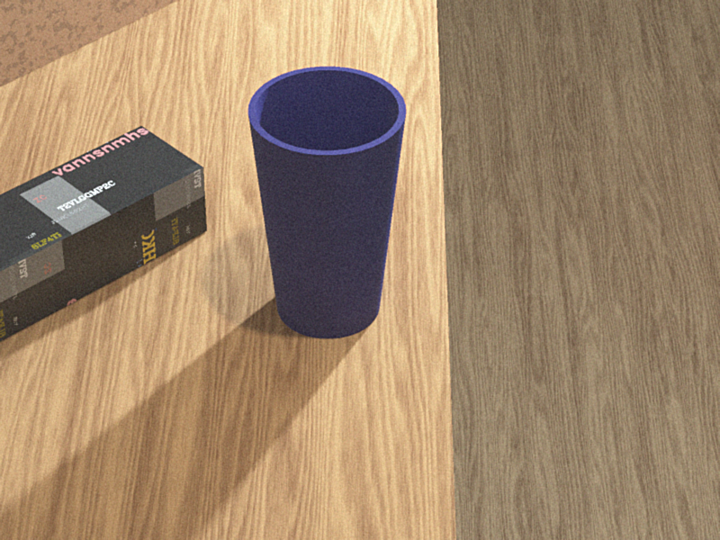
<question>Let me know the depth of the spot at pixel column 174, row 476. Use cm. Leave out the unit.</question>
<answer>79.8</answer>
<question>Along the viewing direction, how far away is the spot at pixel column 437, row 518 in cm? Leave out the unit.</question>
<answer>78.0</answer>
<question>Give me the direct distance from the spot at pixel column 174, row 476 to the spot at pixel column 260, row 89. Use cm. Leave out the unit.</question>
<answer>16.4</answer>
<question>Quick one: depth of the cup at column 328, row 193 in cm? Leave out the unit.</question>
<answer>80.6</answer>
<question>At what distance from the camera does the spot at pixel column 52, row 291 appear in cm? Leave out the unit.</question>
<answer>86.9</answer>
<question>Along the viewing direction, how far away is the spot at pixel column 634, row 315 in cm? Leave out the unit.</question>
<answer>233.7</answer>
<question>Give the depth of the spot at pixel column 360, row 239 relative to the camera. Use cm. Leave out the unit.</question>
<answer>82.9</answer>
<question>Estimate, in the real 3D scene, the distance from the spot at pixel column 437, row 518 to the cup at column 328, row 193. Use cm. Leave out the unit.</question>
<answer>13.8</answer>
